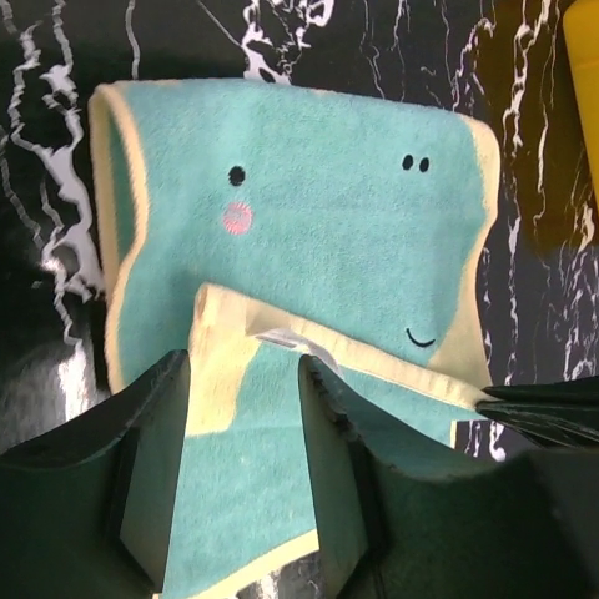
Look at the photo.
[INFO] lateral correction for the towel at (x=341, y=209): right
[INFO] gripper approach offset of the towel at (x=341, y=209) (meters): 0.116
